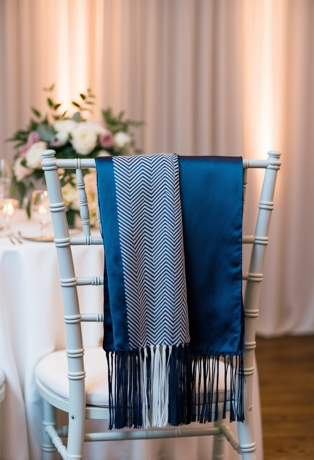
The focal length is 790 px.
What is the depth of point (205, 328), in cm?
159.1
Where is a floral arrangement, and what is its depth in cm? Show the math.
Location: (68, 146)
Edges: (12, 182), (124, 115)
Size in pixels = sqrt((124 - 12)^2 + (182 - 115)^2) = 131 px
Real size ≈ 36.1 cm
Depth = focal length * real size / size in pixels = 790 * 36.1 / 131 = 217.7 cm
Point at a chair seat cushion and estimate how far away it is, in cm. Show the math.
Location: (93, 376)
Edges: (35, 372), (227, 387)
Size in pixels = sqrt((227 - 35)^2 + (387 - 372)^2) = 193 px
Real size ≈ 42.2 cm
Depth = focal length * real size / size in pixels = 790 * 42.2 / 193 = 172.7 cm
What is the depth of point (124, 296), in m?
1.533
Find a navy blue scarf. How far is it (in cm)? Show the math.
Location: (202, 297)
Edges: (168, 422), (192, 157)
Size in pixels = sqrt((192 - 168)^2 + (422 - 157)^2) = 266 px
Real size ≈ 52.8 cm
Depth = focal length * real size / size in pixels = 790 * 52.8 / 266 = 156.8 cm
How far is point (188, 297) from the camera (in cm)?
158.6
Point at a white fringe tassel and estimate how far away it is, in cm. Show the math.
Location: (159, 387)
Edges: (158, 345), (159, 427)
Size in pixels = sqrt((159 - 158)^2 + (427 - 345)^2) = 82 px
Real size ≈ 16.3 cm
Depth = focal length * real size / size in pixels = 790 * 16.3 / 82 = 157.0 cm
